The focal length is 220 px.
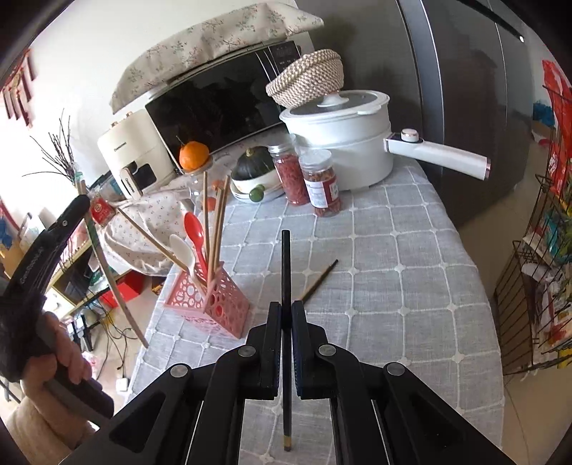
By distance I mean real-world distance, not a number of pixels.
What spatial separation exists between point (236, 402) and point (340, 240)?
1.106 ft

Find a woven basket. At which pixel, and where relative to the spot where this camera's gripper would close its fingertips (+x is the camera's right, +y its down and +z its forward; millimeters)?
[307,77], offset (36, -353, 177)

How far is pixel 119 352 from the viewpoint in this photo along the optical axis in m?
0.744

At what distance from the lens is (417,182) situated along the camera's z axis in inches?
15.48

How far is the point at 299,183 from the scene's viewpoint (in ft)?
1.407

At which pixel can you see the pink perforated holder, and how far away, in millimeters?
(215,304), 262 millimeters

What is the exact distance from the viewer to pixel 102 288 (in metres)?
0.754

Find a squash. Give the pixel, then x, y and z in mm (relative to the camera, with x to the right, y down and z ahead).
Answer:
[254, 168], at (-76, -190, 473)

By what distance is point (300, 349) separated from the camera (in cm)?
7.8

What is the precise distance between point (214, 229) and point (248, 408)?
22.8cm

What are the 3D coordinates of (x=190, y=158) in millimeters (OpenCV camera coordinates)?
(-234, -225, 461)

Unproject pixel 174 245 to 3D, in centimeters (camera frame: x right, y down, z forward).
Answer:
(-15.8, -0.8, 27.9)

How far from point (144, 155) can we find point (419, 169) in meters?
0.787

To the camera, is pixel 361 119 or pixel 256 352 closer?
pixel 256 352

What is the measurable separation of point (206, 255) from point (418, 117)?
55.9 centimetres

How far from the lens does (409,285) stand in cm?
27.2

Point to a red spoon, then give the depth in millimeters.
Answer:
[195, 227], 261 millimeters

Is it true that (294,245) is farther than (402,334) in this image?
Yes

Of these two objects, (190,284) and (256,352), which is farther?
(190,284)

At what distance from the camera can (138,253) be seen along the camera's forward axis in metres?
0.688

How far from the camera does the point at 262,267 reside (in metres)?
0.387

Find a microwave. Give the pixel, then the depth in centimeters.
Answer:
[222,103], 48.3 centimeters

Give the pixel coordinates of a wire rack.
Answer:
(536, 268)
